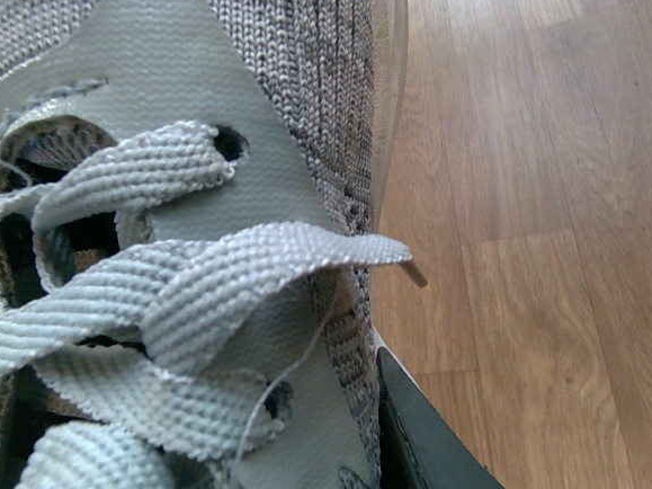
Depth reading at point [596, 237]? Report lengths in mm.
455mm
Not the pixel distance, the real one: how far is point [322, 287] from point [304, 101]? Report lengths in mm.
29mm
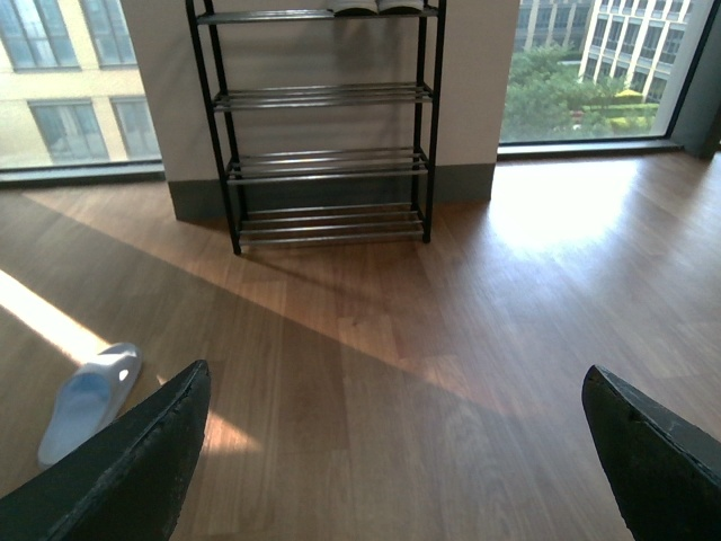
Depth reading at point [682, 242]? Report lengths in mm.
1199mm
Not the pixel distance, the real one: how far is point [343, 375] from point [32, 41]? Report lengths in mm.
1389mm
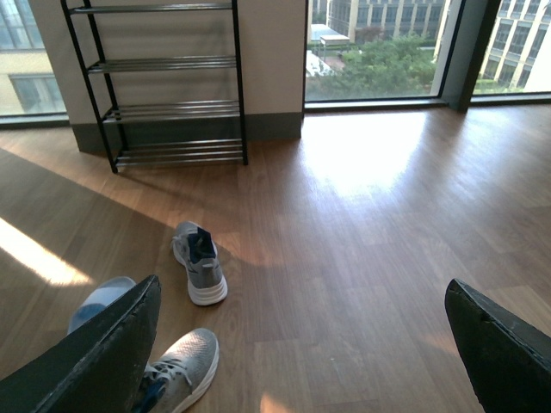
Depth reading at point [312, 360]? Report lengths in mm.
648mm
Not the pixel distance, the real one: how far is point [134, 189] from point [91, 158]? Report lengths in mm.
360mm
